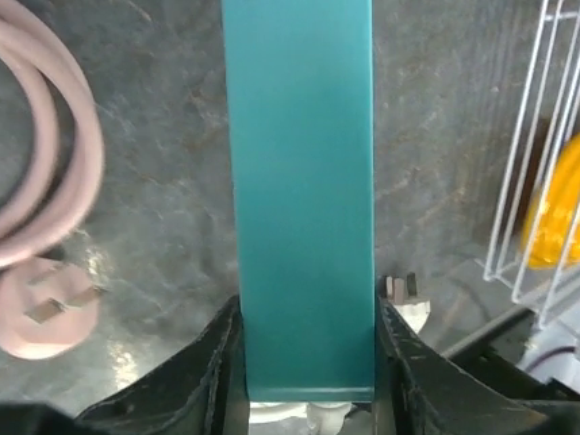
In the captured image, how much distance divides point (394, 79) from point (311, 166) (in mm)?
197

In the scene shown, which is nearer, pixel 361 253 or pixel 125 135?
pixel 361 253

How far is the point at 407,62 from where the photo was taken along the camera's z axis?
0.968 ft

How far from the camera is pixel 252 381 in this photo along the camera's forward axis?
0.410 feet

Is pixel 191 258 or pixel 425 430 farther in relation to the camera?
pixel 191 258

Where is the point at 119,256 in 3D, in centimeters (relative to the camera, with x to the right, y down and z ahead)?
(-7.3, 1.7, 23.3)

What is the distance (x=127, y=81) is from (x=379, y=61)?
0.135 meters

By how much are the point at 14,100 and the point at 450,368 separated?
6.66 inches

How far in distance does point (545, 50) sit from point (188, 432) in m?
0.387

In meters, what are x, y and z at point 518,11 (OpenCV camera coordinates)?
(0.147, -0.133, 0.338)

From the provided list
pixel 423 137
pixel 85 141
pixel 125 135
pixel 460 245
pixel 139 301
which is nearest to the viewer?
pixel 85 141

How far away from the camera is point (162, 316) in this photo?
26.0cm

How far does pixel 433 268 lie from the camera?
0.394 metres

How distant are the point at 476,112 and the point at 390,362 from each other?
289 millimetres

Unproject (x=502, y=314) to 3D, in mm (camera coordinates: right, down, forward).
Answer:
(206, 94, 500)

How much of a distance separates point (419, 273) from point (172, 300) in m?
0.198

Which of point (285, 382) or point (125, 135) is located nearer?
point (285, 382)

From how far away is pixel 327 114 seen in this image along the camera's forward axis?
112mm

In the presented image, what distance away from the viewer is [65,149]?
20.2 centimetres

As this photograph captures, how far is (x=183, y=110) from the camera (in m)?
0.226

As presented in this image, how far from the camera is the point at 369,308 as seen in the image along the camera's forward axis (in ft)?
0.391

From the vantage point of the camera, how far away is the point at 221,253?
0.873 ft

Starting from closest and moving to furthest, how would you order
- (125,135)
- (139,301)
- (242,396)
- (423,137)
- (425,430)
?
(425,430) < (242,396) < (125,135) < (139,301) < (423,137)
